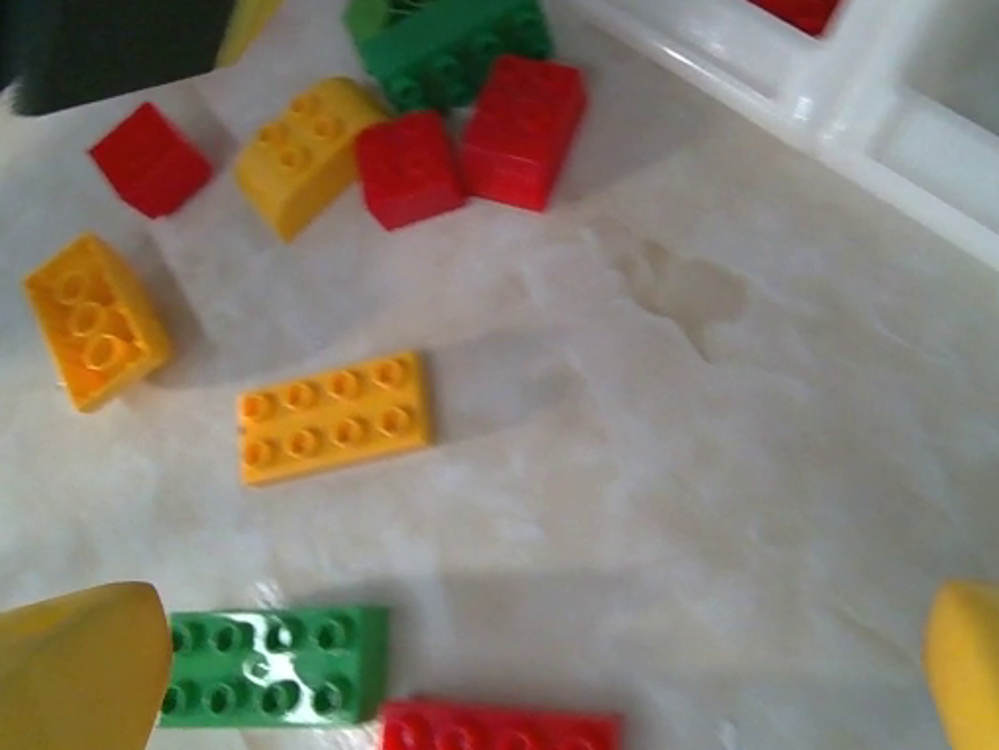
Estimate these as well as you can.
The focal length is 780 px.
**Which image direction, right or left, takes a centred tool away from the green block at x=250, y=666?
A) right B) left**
A

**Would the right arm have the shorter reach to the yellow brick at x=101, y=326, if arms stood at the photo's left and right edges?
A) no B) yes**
A

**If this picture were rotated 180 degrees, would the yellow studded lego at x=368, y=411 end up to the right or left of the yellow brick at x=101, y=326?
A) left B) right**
A

